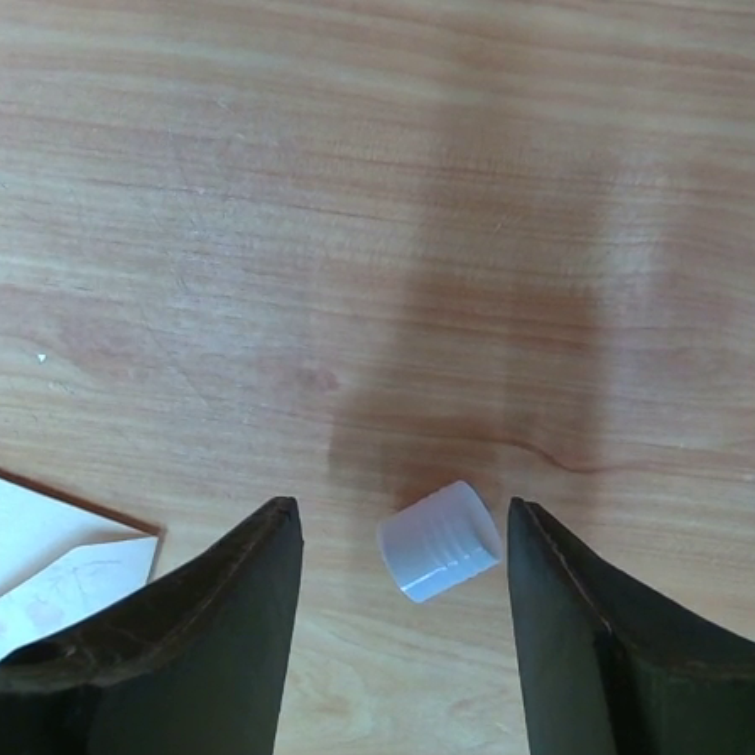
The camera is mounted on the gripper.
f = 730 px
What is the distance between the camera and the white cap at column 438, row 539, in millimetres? 157 mm
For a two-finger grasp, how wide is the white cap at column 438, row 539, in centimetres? 2.5 cm
